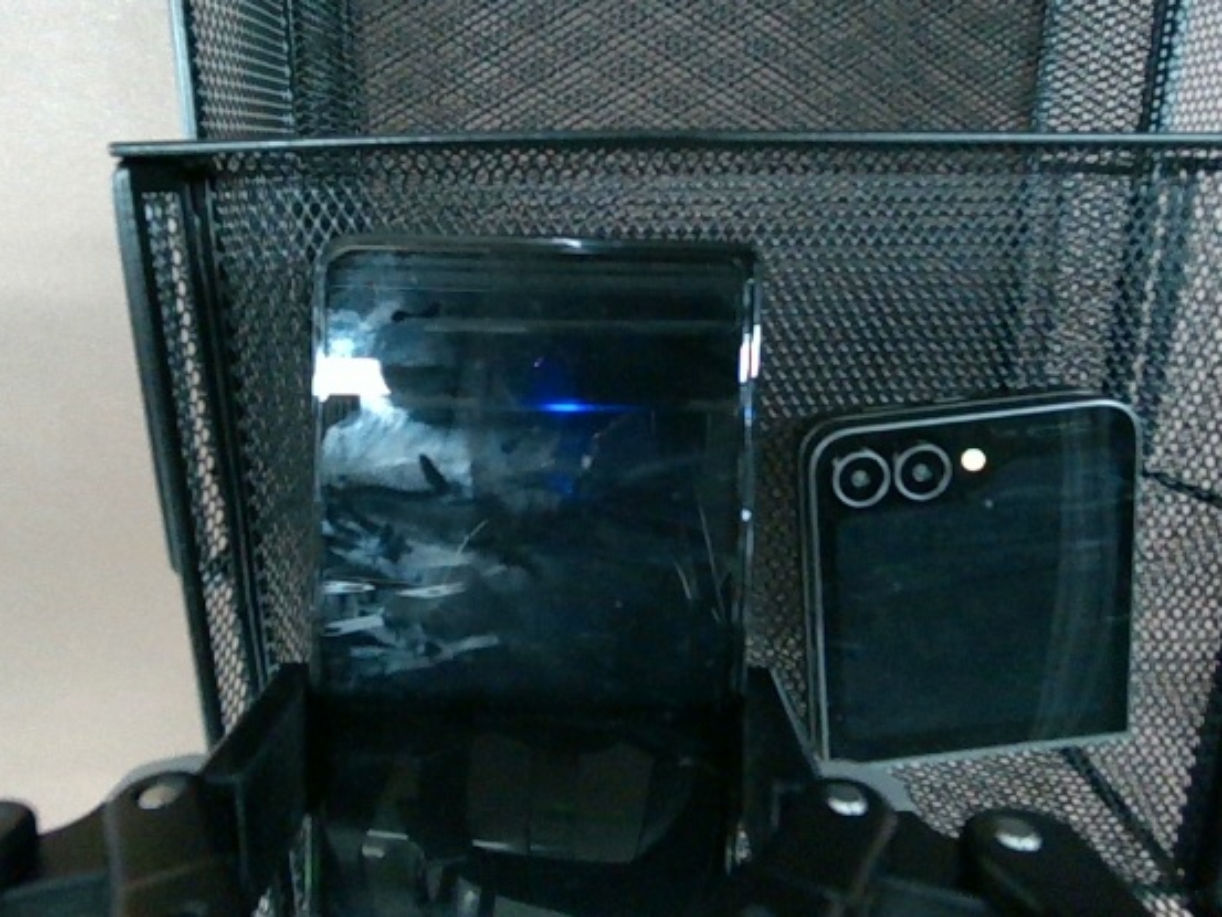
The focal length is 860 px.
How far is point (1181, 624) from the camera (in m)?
0.226
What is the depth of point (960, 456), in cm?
17.9
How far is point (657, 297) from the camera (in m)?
0.136
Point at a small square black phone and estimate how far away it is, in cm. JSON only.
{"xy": [966, 577], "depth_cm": 18.4}
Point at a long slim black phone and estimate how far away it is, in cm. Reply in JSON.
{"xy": [535, 465], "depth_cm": 13.9}
